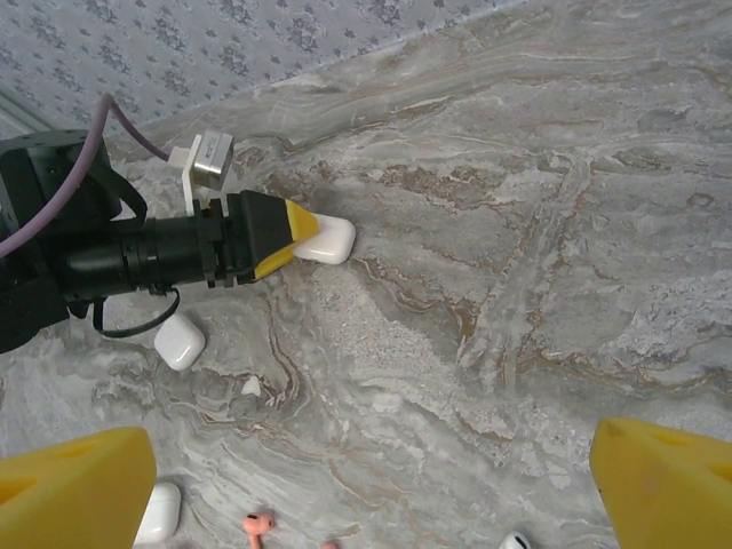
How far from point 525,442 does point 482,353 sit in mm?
65

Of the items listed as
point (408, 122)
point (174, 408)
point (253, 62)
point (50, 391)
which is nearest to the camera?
point (174, 408)

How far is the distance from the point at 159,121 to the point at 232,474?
58.3 cm

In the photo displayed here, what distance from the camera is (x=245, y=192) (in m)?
0.322

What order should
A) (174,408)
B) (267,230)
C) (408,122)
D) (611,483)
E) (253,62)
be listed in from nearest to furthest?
(611,483) → (267,230) → (174,408) → (408,122) → (253,62)

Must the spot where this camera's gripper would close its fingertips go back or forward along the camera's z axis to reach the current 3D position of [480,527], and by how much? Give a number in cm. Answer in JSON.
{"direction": "forward", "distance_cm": 18.1}

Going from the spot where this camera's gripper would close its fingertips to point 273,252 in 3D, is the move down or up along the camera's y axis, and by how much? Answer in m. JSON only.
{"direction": "up", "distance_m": 0.051}

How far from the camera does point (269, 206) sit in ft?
1.077

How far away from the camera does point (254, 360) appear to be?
1.348 feet

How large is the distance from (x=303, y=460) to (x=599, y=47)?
1.424 ft

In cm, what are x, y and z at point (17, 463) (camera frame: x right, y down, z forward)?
(-5.9, 3.2, 7.5)

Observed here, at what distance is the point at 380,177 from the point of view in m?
0.442

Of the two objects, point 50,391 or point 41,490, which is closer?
point 41,490

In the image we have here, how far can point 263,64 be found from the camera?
0.612 m

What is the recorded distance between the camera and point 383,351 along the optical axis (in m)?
0.357

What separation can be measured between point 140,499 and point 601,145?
37.9 centimetres

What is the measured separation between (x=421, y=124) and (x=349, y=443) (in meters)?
0.308

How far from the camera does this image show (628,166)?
33.4cm

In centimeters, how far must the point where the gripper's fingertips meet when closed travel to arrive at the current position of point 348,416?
26.4

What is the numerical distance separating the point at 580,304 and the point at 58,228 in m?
0.337

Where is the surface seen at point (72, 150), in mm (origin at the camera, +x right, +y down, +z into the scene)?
(-176, -73, 263)

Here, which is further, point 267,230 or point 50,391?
point 50,391

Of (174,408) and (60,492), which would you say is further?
(174,408)

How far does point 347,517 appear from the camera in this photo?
31.3 centimetres

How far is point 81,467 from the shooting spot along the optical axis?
2.89 inches

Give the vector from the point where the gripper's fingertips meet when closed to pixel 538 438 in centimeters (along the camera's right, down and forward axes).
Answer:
(10.7, 6.9, 18.9)

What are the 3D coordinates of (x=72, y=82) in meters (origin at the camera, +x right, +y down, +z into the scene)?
(-0.467, -0.302, 0.698)
